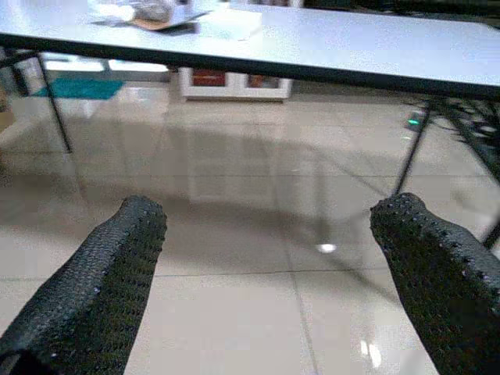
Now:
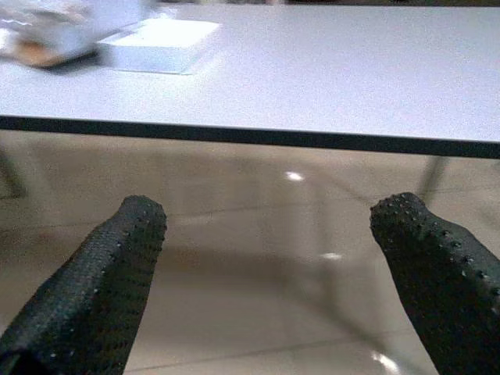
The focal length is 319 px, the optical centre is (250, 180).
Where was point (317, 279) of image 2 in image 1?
[313, 228]
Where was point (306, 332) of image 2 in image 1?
[302, 262]
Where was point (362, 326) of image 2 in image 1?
[347, 263]
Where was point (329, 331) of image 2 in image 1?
[320, 263]
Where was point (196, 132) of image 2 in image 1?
[255, 65]
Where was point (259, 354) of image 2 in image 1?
[265, 274]
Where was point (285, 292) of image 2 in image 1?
[287, 235]
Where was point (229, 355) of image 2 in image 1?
[242, 272]
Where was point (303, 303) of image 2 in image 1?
[301, 243]
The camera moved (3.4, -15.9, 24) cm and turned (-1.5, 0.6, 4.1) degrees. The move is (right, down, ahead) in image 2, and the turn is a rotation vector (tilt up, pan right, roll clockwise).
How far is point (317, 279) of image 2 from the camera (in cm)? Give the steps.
Match in image 1: (313, 228)
Lens distortion: small
Corrected for the turn = (313, 228) rotated by (1.5, -0.6, -4.1) degrees = (312, 215)
Disparity in y = 215 - 279 = -64 px
Pixels from centre = 215 - 180 = 35 px
Depth = (focal length * move down - pixels from centre * move ahead) / disparity = (319 * (-15.9) - 35 * 24) / (-64) = (-5072.1 - 840) / (-64) = -5912.1 / (-64) = 92.4 cm
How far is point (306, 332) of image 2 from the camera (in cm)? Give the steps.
Match in image 1: (302, 262)
Lens distortion: small
Corrected for the turn = (302, 262) rotated by (1.5, -0.6, -4.1) degrees = (304, 249)
Disparity in y = 249 - 332 = -83 px
Pixels from centre = 249 - 180 = 69 px
Depth = (focal length * move down - pixels from centre * move ahead) / disparity = (319 * (-15.9) - 69 * 24) / (-83) = (-5072.1 - 1656) / (-83) = -6728.1 / (-83) = 81.1 cm
